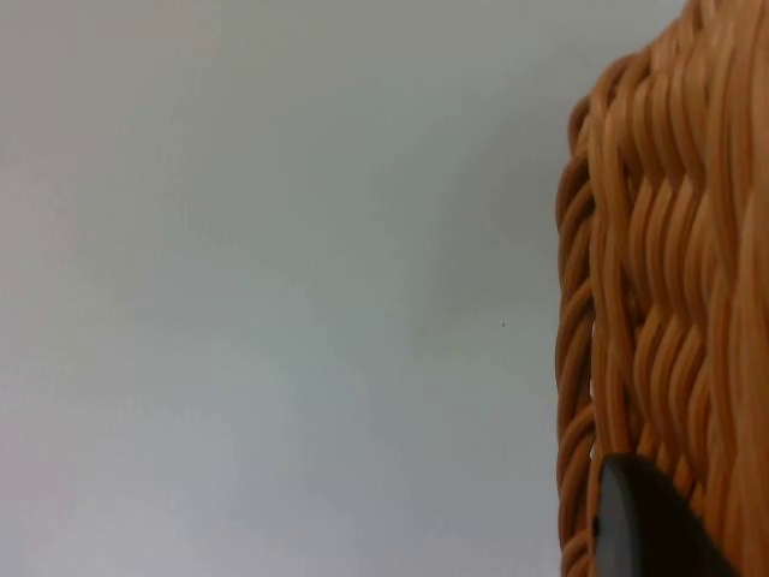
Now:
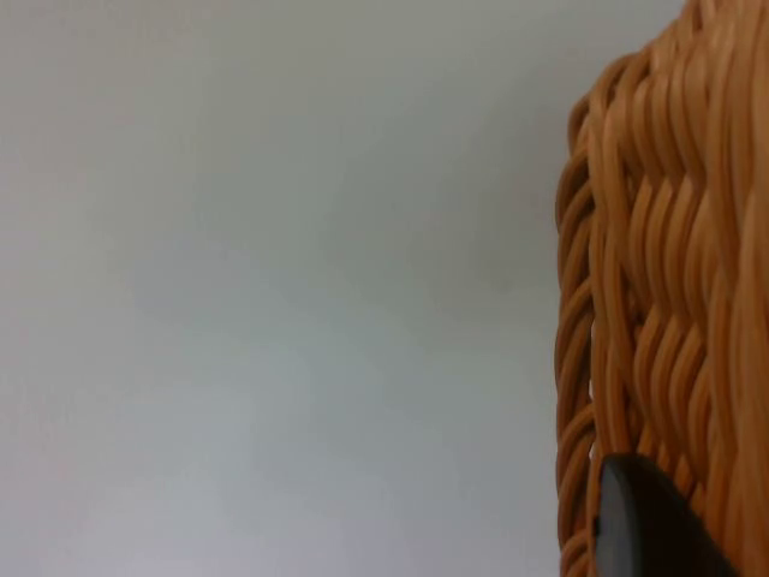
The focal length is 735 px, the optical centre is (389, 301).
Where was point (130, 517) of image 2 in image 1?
[65, 557]
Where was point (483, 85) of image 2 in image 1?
[399, 147]
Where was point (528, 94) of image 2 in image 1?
[441, 154]
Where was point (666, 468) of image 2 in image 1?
on the gripper
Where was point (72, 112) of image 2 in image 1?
[12, 176]
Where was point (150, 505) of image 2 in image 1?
[85, 545]
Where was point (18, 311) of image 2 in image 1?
out of view
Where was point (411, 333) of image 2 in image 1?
[338, 374]
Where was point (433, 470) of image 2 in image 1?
[363, 505]
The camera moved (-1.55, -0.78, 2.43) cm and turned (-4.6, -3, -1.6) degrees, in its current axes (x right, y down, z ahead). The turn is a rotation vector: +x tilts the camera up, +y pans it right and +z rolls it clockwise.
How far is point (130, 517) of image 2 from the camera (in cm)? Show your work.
Match in image 1: (65, 557)
Lens distortion: small
Without the rotation = (65, 557) rotated by (4.6, 3, 1.6) degrees = (111, 480)
Disparity in y = 480 - 517 = -37 px
Pixels from centre = 480 - 301 = 179 px
Depth = (focal length * move down - pixels from centre * move ahead) / disparity = (735 * (-0.78) - 179 * 2.43) / (-37) = (-573.3 - 434.97) / (-37) = -1008.27 / (-37) = 27.3 cm
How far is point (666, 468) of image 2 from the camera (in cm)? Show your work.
Match in image 1: it moves with the camera, so can't triangulate
Depth by eye ≈ 13.8 cm
